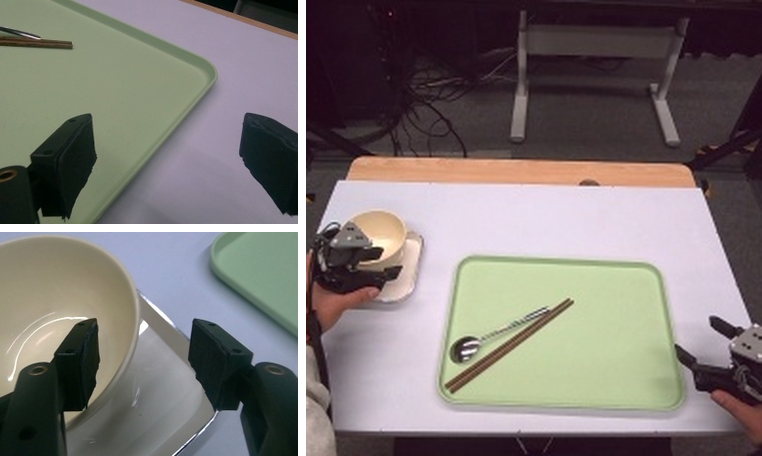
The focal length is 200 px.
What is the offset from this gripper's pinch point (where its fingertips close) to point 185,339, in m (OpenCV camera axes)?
(0.030, 0.002, 0.041)

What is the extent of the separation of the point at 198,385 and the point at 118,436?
6.7 cm

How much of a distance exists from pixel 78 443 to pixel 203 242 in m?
0.217

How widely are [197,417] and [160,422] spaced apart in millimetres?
26

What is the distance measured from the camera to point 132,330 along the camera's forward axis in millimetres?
96

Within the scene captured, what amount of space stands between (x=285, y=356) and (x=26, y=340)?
0.200 metres

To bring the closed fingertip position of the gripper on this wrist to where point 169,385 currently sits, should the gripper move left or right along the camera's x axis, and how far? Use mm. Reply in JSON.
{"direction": "right", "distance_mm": 19}

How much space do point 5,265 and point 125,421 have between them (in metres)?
0.131

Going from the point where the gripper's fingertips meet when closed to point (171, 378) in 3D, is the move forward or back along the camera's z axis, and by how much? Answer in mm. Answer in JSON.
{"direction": "forward", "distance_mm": 45}

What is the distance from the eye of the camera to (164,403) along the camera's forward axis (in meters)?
0.145

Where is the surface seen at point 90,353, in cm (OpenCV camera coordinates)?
(-2.6, 0.4, 8.8)

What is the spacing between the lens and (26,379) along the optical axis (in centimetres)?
6.5

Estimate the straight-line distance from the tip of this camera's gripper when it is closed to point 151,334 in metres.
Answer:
0.060

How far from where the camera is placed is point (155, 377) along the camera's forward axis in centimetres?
15.3

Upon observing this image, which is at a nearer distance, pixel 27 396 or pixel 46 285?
pixel 27 396

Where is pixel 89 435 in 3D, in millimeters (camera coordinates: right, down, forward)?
(-41, 62, 135)

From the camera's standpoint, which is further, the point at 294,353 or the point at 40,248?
the point at 294,353

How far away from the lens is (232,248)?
20.8cm

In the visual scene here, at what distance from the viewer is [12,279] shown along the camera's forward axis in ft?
0.426

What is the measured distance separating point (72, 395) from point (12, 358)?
0.328ft

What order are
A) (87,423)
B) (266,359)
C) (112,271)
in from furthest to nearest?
(266,359), (87,423), (112,271)

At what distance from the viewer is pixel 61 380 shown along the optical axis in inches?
2.90

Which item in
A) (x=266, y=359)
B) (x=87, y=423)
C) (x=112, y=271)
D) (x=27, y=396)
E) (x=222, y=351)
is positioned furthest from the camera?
(x=266, y=359)

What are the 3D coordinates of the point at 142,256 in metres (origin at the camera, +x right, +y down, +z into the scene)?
(-0.006, -0.089, 0.206)

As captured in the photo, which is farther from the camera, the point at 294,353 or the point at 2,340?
the point at 294,353

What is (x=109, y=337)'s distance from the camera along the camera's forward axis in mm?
153

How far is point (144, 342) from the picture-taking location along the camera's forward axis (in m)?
0.164
